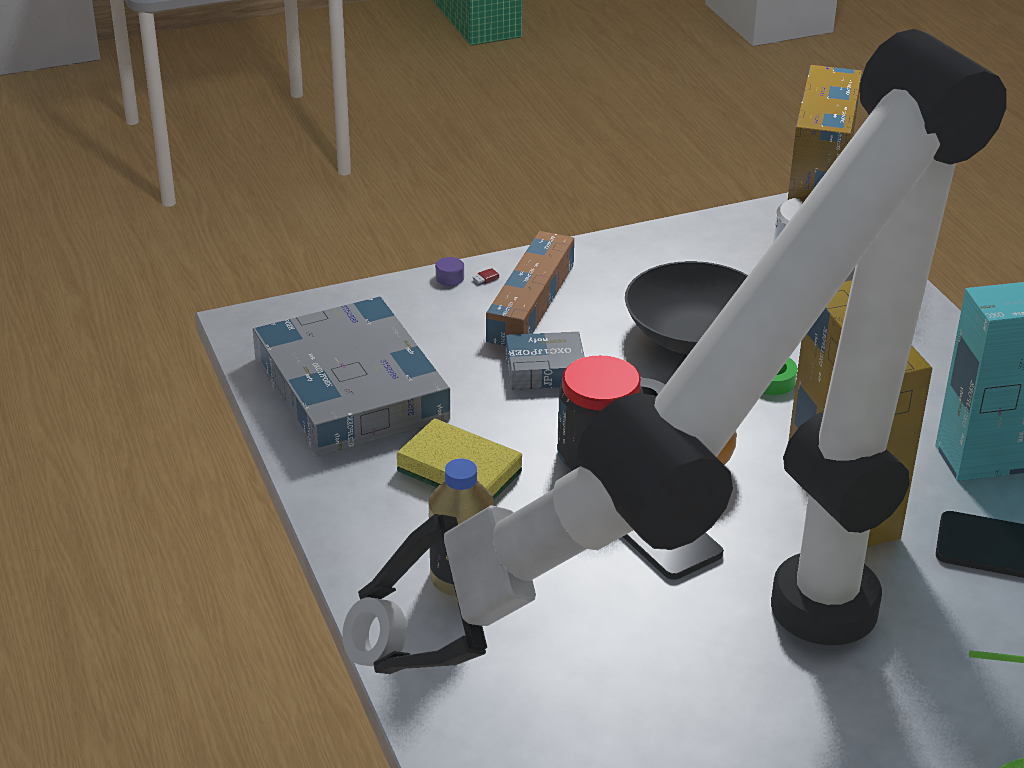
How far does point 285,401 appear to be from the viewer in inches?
75.86

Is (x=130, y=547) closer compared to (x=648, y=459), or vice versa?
(x=648, y=459)

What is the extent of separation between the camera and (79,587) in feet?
9.06

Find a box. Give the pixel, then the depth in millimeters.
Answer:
(541, 358), 1967 millimeters

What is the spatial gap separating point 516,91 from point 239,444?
4.617 feet

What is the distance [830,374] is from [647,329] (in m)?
0.30

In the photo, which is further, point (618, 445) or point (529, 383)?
point (529, 383)

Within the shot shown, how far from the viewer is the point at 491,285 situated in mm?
2133

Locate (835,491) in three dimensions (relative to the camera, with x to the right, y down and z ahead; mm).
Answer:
(281, 93, 1542)

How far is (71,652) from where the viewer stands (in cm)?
264.7

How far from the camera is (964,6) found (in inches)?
177.95

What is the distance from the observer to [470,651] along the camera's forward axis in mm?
1320

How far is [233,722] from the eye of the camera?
253.8 centimetres

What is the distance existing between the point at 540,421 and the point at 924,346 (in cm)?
46.6

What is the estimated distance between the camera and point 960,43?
4.35 metres

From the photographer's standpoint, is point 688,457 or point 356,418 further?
point 356,418

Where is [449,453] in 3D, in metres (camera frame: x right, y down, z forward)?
(-0.064, 0.072, 1.832)

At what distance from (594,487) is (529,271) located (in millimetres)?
867
